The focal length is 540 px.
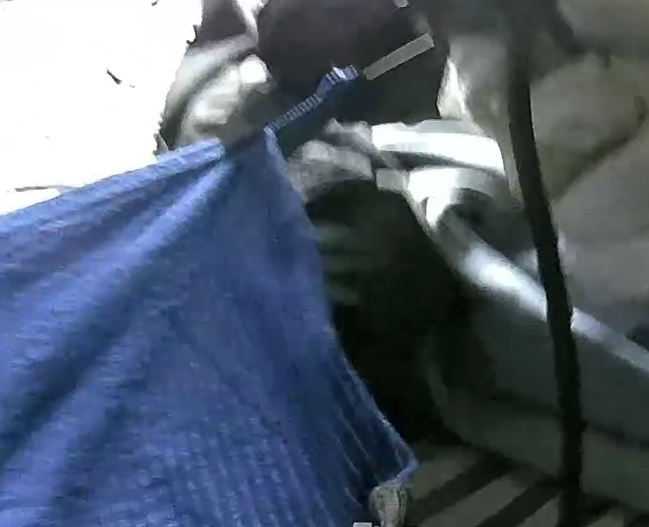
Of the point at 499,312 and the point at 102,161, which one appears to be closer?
the point at 499,312

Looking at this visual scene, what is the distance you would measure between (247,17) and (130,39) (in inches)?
9.36

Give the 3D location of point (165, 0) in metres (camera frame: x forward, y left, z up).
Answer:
(0.741, 0.249, 0.418)

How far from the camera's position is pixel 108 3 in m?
0.68

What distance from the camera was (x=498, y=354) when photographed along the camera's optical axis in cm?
21.5

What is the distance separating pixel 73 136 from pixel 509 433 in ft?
1.11

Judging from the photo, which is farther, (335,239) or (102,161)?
(102,161)

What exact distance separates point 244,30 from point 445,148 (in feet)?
0.70

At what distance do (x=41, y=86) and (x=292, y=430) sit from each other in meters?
0.40

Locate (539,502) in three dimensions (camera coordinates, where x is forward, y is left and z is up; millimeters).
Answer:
(207, -95, -103)

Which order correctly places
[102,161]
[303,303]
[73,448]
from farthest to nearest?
[102,161] > [303,303] > [73,448]

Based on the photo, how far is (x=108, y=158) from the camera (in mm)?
336

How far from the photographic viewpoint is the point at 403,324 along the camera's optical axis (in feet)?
0.65

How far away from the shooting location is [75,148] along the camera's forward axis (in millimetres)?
339

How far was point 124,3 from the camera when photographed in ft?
2.26

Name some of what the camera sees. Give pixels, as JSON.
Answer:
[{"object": "blue waffle-knit small garment", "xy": [53, 362]}, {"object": "black cable", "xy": [548, 292]}]

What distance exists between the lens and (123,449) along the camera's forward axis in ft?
0.51

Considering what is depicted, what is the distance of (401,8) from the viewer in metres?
0.15
